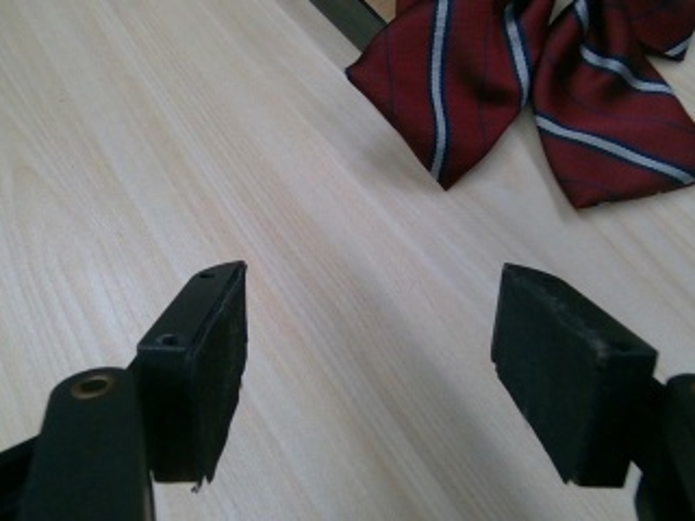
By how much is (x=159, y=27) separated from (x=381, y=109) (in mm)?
133

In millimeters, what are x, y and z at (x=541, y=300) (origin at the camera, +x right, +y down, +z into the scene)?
(35, 7, 88)

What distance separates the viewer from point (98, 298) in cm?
18.5

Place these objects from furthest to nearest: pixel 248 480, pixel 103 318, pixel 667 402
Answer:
pixel 103 318 > pixel 248 480 > pixel 667 402

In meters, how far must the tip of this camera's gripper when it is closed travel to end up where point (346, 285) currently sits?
0.070

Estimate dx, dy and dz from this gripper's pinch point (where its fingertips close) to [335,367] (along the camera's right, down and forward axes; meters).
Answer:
(-0.008, 0.031, 0.060)

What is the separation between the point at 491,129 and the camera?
0.186 metres

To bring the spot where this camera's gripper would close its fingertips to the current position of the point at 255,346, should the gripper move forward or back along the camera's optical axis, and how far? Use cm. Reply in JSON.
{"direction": "forward", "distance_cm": 6.4}

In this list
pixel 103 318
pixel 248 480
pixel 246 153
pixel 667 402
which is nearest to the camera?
pixel 667 402

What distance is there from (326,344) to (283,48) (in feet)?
0.460

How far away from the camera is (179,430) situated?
2.84 inches

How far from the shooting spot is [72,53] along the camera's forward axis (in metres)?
0.228

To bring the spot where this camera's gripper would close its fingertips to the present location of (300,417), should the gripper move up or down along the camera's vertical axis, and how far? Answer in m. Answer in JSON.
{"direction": "down", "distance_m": 0.048}

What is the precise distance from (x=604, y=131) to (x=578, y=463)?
0.150 metres

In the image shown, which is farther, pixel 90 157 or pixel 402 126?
pixel 90 157

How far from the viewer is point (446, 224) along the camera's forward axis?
0.188m

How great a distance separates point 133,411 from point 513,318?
0.243ft

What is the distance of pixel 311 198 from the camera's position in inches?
7.67

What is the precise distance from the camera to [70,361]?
17.8 centimetres

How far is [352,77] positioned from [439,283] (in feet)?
0.272

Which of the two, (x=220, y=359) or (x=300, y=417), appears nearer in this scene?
(x=220, y=359)

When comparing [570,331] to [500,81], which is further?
[500,81]

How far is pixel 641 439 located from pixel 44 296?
20.5cm

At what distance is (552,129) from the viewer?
187 mm

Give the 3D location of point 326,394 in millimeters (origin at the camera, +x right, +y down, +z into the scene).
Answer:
(-8, 48, 169)

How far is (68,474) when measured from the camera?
5.2 centimetres

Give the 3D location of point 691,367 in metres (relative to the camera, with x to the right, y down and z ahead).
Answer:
(0.118, 0.037, 0.167)
